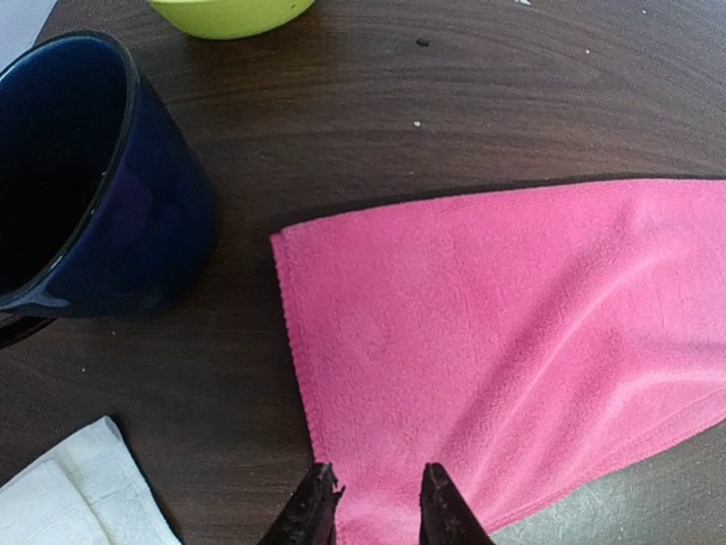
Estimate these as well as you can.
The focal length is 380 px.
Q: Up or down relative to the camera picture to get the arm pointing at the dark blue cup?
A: up
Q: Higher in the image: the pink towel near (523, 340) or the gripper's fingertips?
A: the pink towel near (523, 340)
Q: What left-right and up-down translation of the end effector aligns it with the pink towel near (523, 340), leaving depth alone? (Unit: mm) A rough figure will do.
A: right 63 mm, then up 1 mm
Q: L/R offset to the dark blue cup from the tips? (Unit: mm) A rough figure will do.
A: left 63 mm
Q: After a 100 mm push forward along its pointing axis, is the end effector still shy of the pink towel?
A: no
